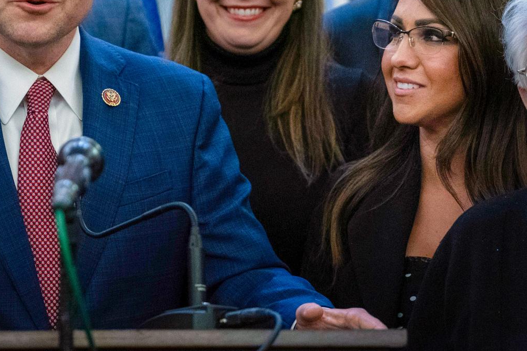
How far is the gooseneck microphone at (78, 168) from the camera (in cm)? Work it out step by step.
Edges: (79, 137), (69, 209)
True span parallel to the image plane ≈ 11.9 cm
Apparent span = √((79 − 69)² + (209 − 137)²) = 73 px
Focal length ≈ 2170 px
Distance = focal length × true span / apparent span = 2170 × 11.9 / 73 = 353.7 cm
